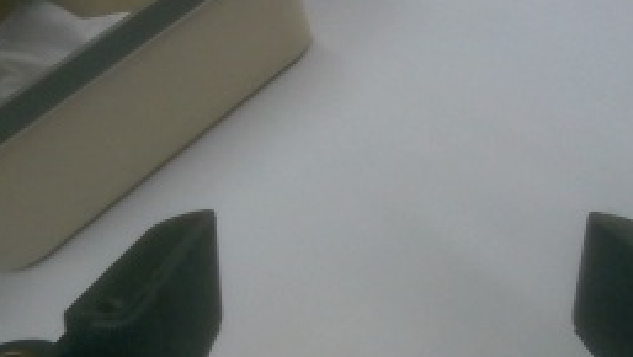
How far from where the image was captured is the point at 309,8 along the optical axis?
406 millimetres

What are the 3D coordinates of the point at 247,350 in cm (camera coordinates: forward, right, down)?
(23.5, -3.0, 7.6)

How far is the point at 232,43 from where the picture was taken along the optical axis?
0.323 metres

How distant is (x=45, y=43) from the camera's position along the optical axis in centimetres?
39.6

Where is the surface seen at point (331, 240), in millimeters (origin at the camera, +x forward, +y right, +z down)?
(261, 8, 30)

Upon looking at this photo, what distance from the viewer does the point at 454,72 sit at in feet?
1.025

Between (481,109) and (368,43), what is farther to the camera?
(368,43)

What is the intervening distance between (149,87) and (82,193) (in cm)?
7.0

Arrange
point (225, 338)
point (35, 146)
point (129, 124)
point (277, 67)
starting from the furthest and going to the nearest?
point (277, 67) → point (129, 124) → point (35, 146) → point (225, 338)

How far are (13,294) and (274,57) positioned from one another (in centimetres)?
20.5

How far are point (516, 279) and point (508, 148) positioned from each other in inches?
2.92

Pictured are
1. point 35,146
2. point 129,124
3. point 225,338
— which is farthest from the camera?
point 129,124

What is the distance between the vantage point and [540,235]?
228 millimetres

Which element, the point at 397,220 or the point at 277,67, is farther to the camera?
the point at 277,67

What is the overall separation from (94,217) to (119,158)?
0.040m

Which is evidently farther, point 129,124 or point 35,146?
point 129,124

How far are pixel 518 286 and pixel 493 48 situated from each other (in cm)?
16.0

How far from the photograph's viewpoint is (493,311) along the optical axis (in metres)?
0.212

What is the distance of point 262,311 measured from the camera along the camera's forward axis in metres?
0.247

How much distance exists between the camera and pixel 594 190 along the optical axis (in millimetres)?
234

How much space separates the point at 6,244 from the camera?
29.3 cm

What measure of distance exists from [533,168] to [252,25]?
182mm

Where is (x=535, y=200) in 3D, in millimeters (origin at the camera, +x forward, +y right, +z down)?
(240, 101, 10)
